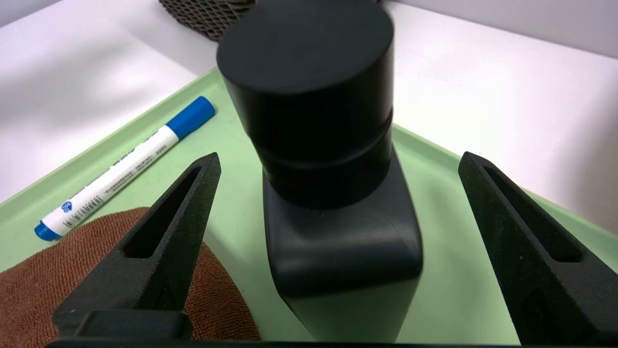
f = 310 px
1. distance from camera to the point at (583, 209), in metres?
0.171 m
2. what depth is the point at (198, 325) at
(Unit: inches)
4.8 in
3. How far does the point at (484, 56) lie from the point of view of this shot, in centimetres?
26.4 cm
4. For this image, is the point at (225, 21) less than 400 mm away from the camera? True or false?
true
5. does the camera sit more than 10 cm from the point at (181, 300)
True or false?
false
